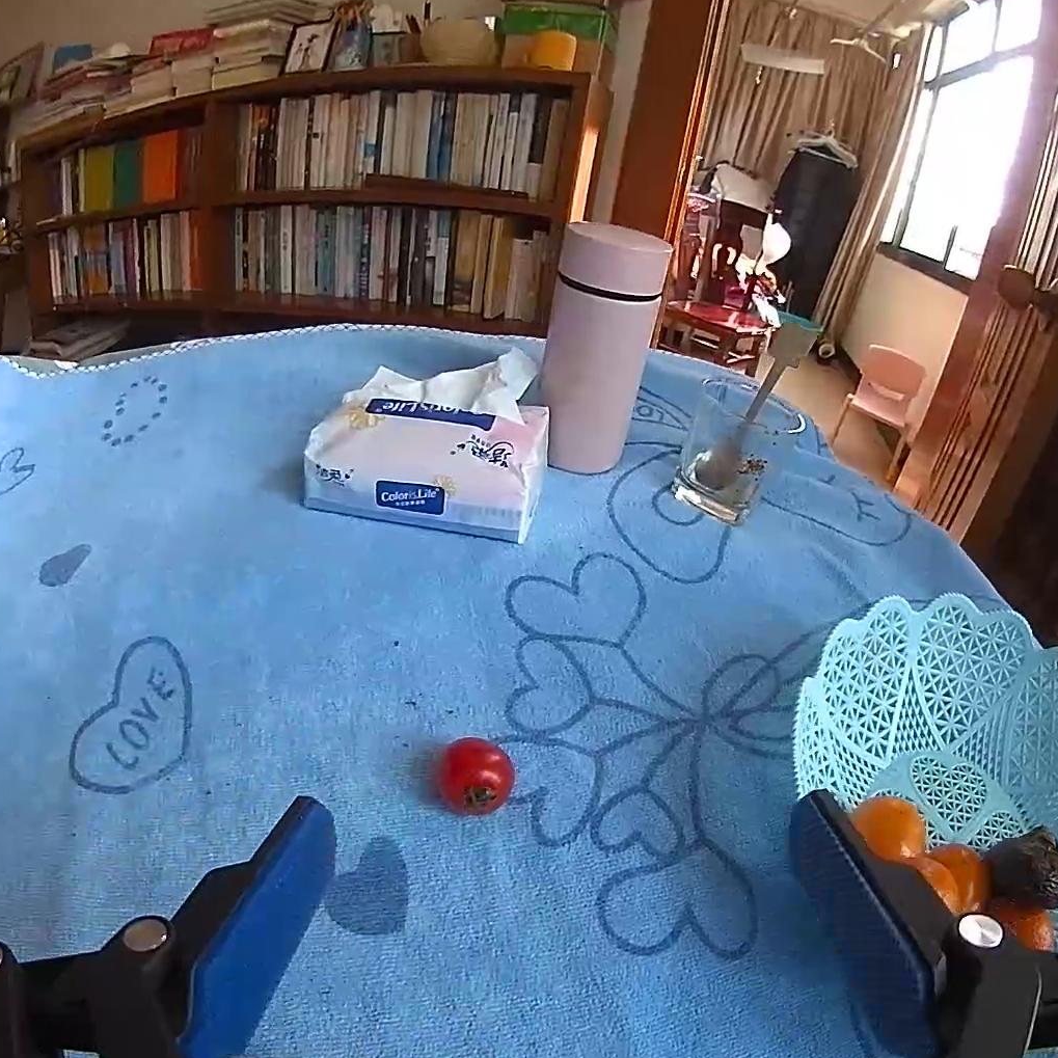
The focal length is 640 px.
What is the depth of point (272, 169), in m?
1.020
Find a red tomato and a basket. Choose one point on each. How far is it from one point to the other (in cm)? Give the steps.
Red tomato: at (476, 775), depth ≈ 22.0 cm
Basket: at (984, 689), depth ≈ 27.7 cm
Gap in the image plane ≈ 24.9 cm
Depth gap = 27.7 - 22.0 = 5.7 cm
Straight-line distance = sqrt(gap in the image plane^2 + depth gap^2) = sqrt(24.9^2 + 5.7^2) = 25.5 cm
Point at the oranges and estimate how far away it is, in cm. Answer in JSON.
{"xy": [891, 830], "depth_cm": 21.4}
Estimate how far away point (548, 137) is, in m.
0.920
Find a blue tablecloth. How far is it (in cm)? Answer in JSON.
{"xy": [50, 824], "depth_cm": 18.0}
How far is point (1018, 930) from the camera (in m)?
0.177
